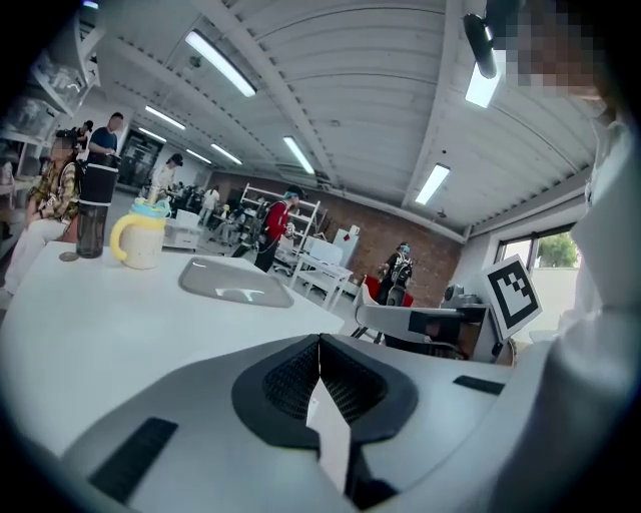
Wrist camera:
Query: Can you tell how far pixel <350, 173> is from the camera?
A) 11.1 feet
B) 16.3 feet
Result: A) 11.1 feet
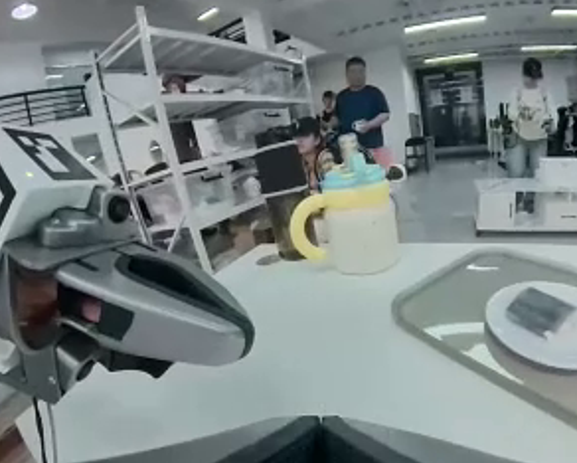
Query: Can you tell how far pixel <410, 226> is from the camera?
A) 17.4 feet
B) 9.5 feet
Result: B) 9.5 feet
